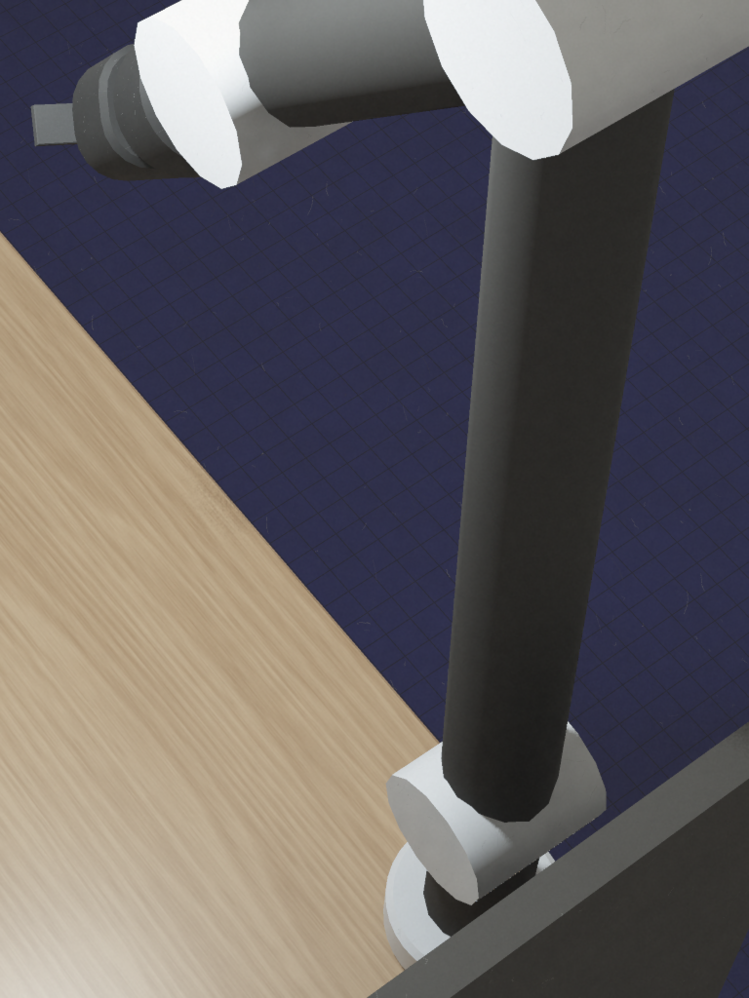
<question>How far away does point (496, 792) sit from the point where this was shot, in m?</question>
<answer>1.21</answer>
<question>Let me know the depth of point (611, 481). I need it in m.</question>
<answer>2.69</answer>
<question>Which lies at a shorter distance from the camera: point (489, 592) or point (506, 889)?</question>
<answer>point (489, 592)</answer>
